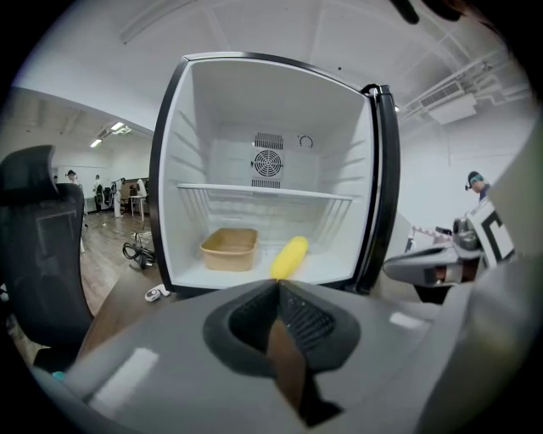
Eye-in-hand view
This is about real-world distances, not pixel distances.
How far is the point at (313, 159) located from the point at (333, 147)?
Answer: 3.4in
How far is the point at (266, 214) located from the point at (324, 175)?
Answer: 8.8in
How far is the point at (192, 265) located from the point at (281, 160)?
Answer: 14.9in
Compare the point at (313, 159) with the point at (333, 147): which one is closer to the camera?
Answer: The point at (333, 147)
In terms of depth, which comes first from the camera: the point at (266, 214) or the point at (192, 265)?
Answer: The point at (192, 265)
